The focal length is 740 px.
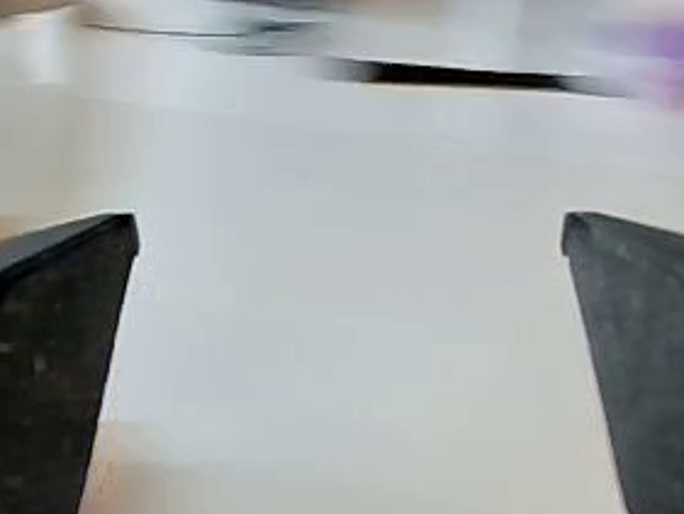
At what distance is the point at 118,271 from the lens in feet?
0.320

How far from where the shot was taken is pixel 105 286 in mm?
94

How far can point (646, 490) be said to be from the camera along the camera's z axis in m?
0.081

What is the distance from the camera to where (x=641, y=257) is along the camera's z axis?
0.254 feet
